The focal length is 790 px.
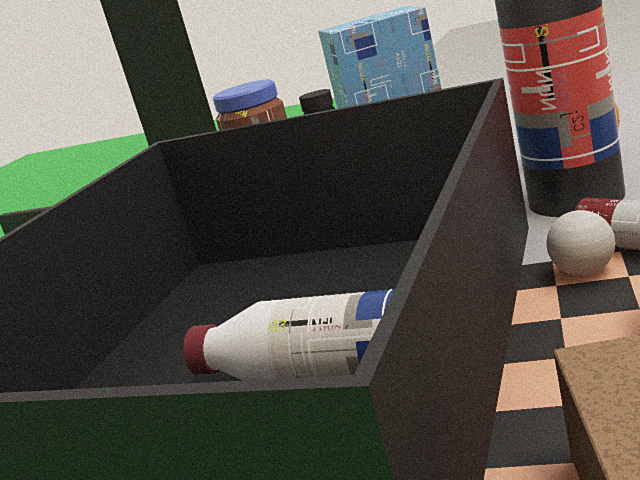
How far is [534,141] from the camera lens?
607mm

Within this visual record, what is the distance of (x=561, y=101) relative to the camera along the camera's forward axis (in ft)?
1.907

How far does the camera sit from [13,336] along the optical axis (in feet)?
1.633

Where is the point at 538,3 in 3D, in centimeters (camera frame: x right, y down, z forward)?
(15.5, -16.8, 55.9)

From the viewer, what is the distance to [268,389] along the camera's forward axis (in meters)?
0.241

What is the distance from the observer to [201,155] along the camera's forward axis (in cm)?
67.0

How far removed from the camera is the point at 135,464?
0.891 ft

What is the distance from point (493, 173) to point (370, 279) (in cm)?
14.6

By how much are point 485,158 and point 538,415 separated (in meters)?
0.153

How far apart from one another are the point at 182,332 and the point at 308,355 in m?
0.181

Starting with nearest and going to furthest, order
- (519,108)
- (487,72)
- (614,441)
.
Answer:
(614,441), (519,108), (487,72)

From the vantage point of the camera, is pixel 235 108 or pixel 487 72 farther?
pixel 487 72

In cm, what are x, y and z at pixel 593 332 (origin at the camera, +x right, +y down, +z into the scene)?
(15.7, 5.3, 45.1)

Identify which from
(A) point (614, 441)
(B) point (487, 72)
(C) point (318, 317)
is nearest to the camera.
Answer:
(A) point (614, 441)

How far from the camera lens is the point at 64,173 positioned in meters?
5.157

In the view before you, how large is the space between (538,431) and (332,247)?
0.314 m

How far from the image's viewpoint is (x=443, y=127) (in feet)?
1.957

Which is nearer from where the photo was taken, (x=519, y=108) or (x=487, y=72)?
(x=519, y=108)

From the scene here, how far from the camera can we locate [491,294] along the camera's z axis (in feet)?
1.412

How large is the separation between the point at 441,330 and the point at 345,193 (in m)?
0.337

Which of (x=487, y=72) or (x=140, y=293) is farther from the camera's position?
(x=487, y=72)

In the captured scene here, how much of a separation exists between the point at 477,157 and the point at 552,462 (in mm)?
168

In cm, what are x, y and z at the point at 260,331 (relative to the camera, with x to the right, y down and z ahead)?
(-3.4, 5.2, 44.8)
